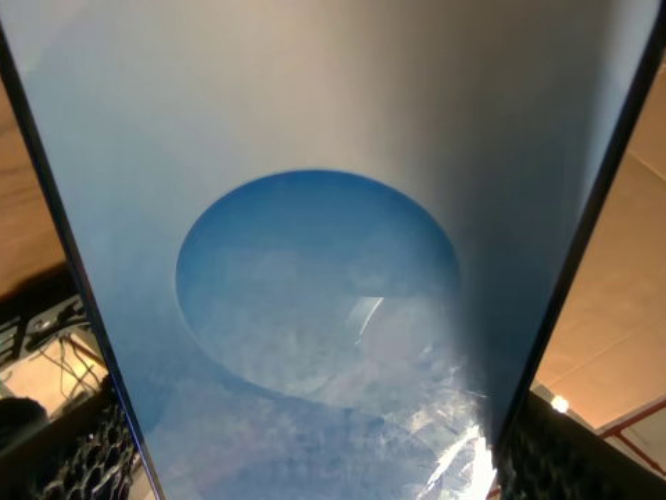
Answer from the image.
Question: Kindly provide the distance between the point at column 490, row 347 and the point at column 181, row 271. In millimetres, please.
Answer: ~53 millimetres

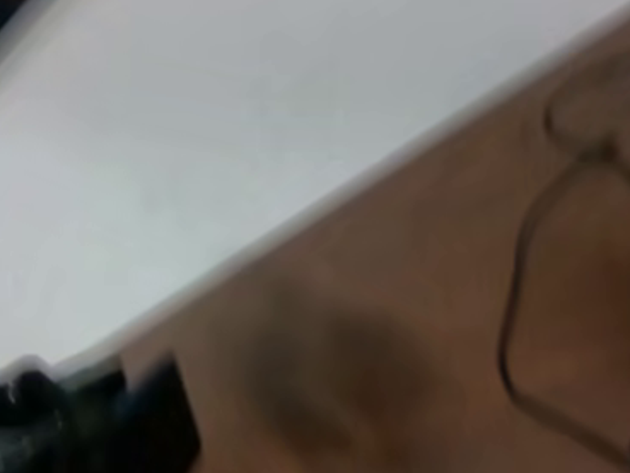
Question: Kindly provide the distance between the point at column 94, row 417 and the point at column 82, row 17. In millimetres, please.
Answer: ~430 millimetres

